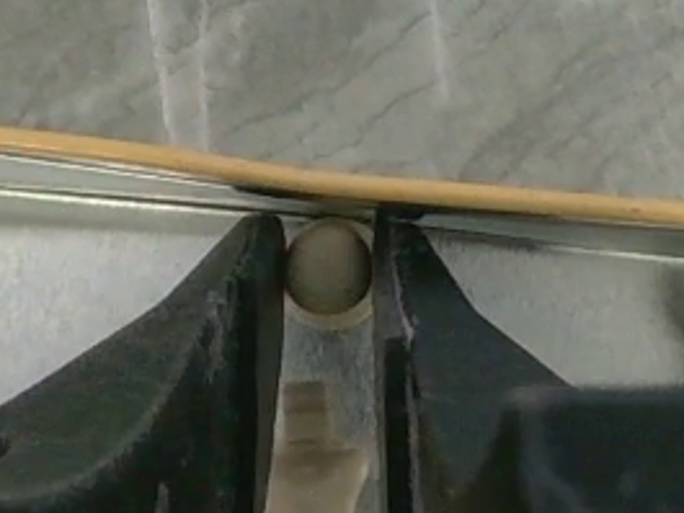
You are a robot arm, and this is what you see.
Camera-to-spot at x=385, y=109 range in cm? About 17.5 centimetres.
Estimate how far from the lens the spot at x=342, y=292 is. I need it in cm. About 15.6 centimetres.
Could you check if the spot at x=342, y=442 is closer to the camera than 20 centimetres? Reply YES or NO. YES.
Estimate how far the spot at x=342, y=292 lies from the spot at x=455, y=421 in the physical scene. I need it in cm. About 7.3 centimetres.
